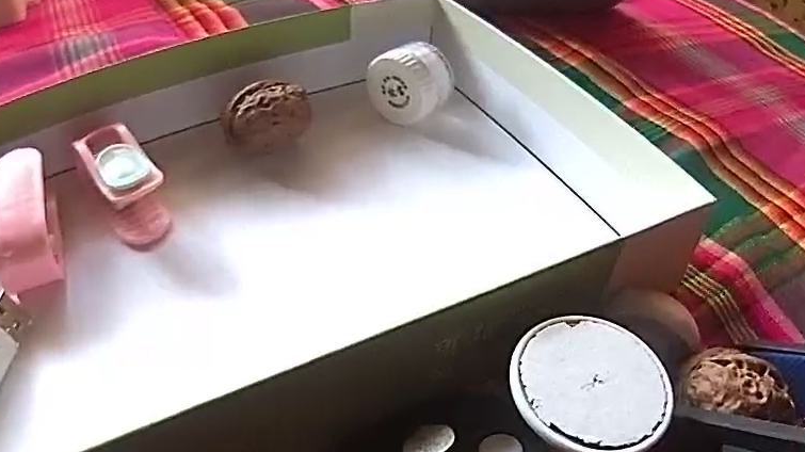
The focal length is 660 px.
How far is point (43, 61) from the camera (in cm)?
26.1
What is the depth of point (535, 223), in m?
0.198
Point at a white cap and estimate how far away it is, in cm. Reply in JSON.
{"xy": [409, 82], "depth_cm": 21.2}
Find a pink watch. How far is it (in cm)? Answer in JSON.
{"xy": [119, 176], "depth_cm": 17.1}
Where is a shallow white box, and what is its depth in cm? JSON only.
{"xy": [259, 383], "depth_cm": 11.2}
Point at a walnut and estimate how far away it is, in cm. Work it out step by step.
Position in the image: (268, 113)
Endpoints: (222, 127), (310, 107)
Apparent span = √((310 - 222)² + (127 - 107)²) = 90 px
Actual span ≈ 2.9 cm
Distance from the camera = focal length × actual span / apparent span = 660 × 2.9 / 90 = 21.3 cm
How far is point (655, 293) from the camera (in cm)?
15.6
